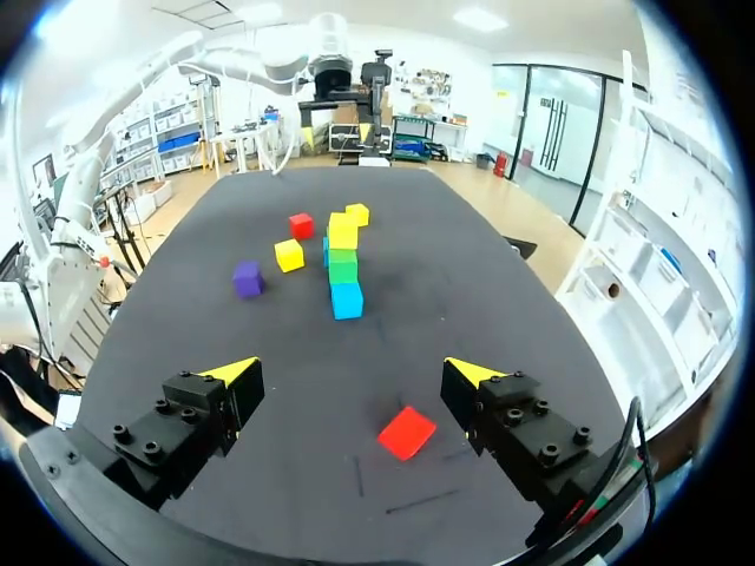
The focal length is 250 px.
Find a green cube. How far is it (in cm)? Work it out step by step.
Pixel: (342, 260)
Endpoints: (342, 250), (342, 283)
Size in the image = 283 - 250 = 33 px
Physical size ≈ 3.6 cm
Depth = focal length · physical size / size in the image = 250 · 3.6 / 33 = 27.3 cm
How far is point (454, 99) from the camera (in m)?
3.847
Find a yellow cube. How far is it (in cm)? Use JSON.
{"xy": [289, 252], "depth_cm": 31.6}
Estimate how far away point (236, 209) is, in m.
0.479
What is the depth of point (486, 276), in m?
0.344
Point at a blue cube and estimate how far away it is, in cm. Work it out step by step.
Pixel: (347, 297)
Endpoints: (347, 283), (347, 318)
Size in the image = 318 - 283 = 35 px
Physical size ≈ 3.9 cm
Depth = focal length · physical size / size in the image = 250 · 3.9 / 35 = 27.9 cm
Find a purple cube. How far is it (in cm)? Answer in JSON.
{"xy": [248, 276], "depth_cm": 27.2}
